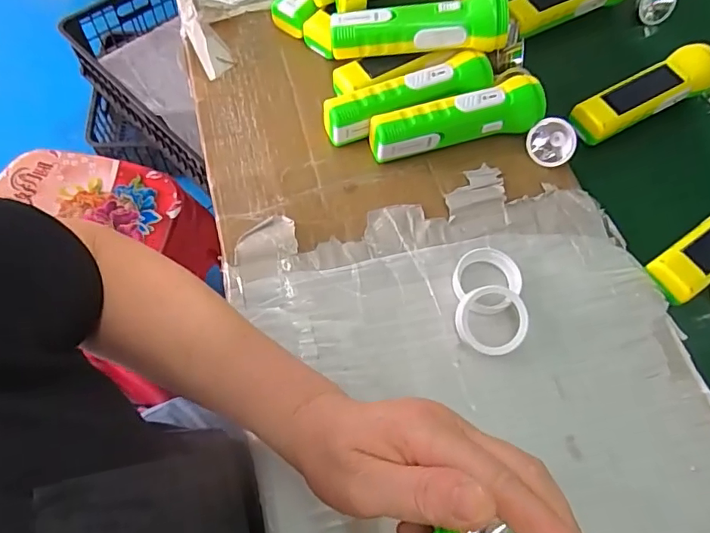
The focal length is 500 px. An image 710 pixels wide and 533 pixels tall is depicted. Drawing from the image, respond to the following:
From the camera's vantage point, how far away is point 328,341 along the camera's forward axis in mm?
382

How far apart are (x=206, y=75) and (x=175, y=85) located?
2.765ft

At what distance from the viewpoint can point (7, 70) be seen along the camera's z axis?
5.394 ft

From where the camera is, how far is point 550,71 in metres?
0.620

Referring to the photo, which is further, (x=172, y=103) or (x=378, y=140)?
(x=172, y=103)

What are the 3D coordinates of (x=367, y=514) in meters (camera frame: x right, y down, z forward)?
(0.006, 0.110, 0.224)

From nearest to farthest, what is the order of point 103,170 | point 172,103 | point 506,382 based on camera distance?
point 506,382, point 103,170, point 172,103

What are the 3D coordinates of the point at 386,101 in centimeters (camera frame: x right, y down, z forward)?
(2.8, -14.5, 44.2)

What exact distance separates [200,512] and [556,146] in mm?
415

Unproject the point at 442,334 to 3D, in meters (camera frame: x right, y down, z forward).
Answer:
(0.069, 0.053, 0.395)

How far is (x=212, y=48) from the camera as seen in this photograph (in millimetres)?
500

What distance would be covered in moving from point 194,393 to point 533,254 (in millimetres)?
287

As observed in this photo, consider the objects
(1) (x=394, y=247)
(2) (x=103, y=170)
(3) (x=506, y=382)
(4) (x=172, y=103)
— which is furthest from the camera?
(4) (x=172, y=103)

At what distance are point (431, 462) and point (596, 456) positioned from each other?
0.204 meters

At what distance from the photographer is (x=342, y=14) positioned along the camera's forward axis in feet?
1.504

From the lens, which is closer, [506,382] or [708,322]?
[506,382]

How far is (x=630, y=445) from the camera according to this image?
0.357m

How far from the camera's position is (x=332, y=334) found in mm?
386

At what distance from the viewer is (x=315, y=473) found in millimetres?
243

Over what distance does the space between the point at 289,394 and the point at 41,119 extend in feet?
6.129

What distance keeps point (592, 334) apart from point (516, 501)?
230 millimetres

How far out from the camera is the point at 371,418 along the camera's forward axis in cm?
23.8

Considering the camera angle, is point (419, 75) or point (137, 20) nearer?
point (419, 75)
